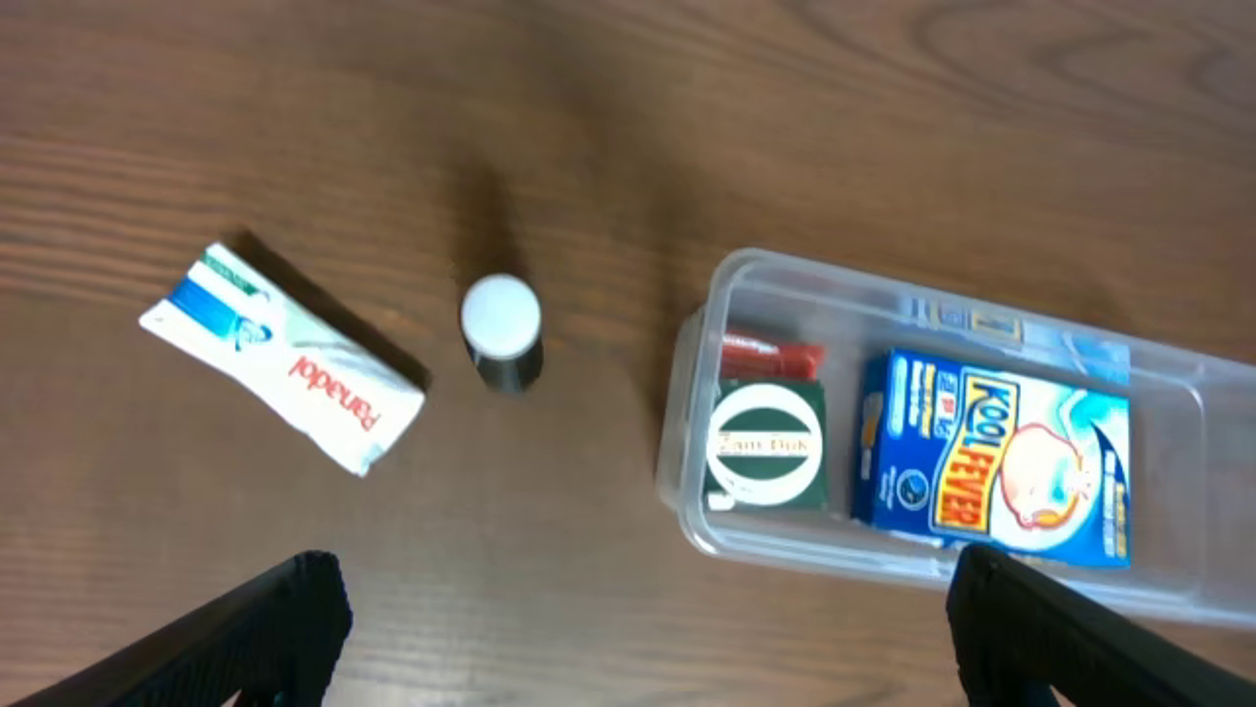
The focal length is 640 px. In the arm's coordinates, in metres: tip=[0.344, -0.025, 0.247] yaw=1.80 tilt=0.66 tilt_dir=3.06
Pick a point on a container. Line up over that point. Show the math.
Container: at (782, 297)
Going straight down, the gripper lands at: (521, 494)
Error right in the picture ≈ 0.120 m
Error up in the picture ≈ 0.098 m
Picture right, in the arm's axes = (cos(yaw), sin(yaw)) = (cos(1.80), sin(1.80)) = (-0.227, 0.974)
Picture up, in the arm's axes = (-sin(yaw), cos(yaw)) = (-0.974, -0.227)
Move = error right * picture right + error up * picture up = 0.120 * (-0.227, 0.974) + 0.098 * (-0.974, -0.227) = (-0.123, 0.095) m
Target = tip + move = (0.344, -0.025) + (-0.123, 0.095) = (0.221, 0.070) m
Distance to move = sqrt((-0.123)^2 + 0.095^2) = 0.155 m
Already lined up (within 0.02 m)? 0.155 >= 0.02, so no
